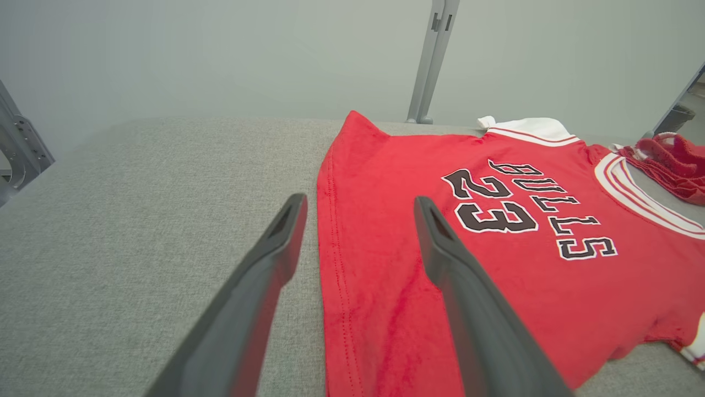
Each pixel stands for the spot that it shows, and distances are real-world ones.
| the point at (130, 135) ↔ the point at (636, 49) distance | 123 cm |
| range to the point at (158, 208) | 23 cm |
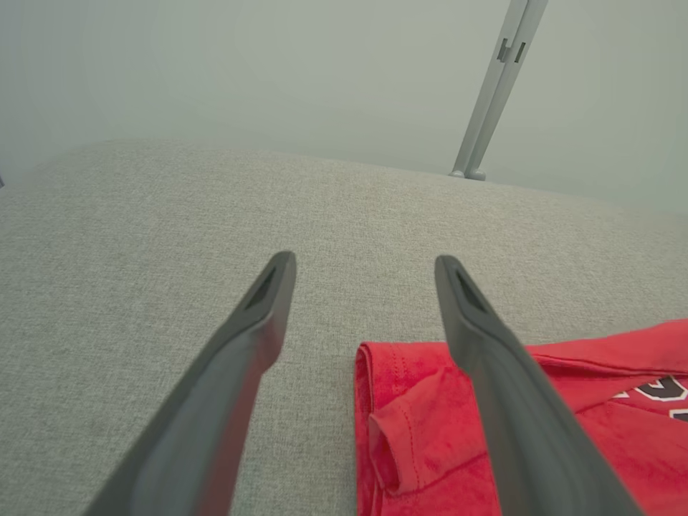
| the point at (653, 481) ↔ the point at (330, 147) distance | 63 cm |
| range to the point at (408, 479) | 15 cm |
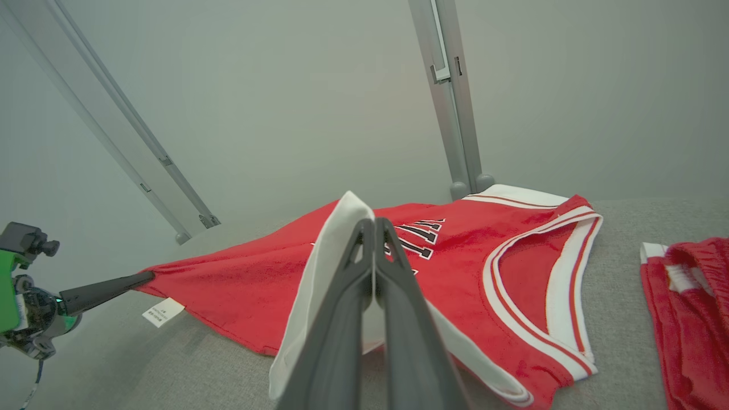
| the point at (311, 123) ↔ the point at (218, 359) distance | 54 cm |
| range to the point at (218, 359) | 29 cm |
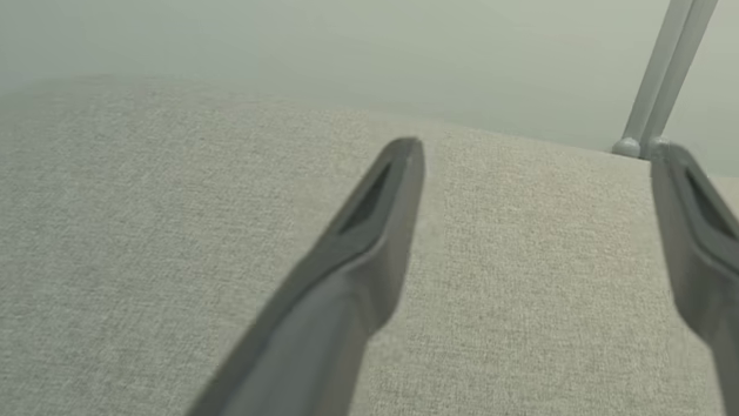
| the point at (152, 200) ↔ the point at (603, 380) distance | 25 cm |
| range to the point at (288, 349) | 7 cm |
